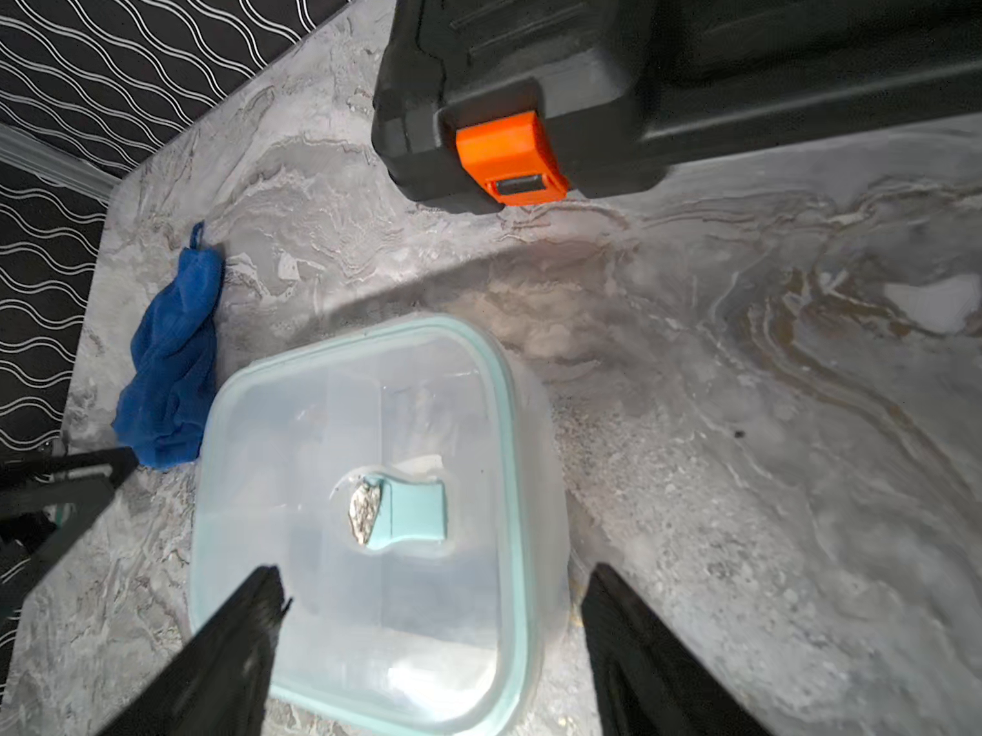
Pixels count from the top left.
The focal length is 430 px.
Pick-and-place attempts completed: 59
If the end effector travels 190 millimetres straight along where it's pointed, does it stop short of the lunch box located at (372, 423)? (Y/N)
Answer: N.
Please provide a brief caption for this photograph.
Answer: Translucent container, blue cloth and black case
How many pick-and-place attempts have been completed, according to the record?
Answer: 59 attempts
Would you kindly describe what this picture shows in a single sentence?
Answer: A translucent plastic container with a pale teal rim sits on a grey veined surface near a crumpled blue cloth and a black plastic case with an orange latch, with dark gripper fingers visible at the edge of the view.
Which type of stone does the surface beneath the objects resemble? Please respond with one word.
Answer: Marble
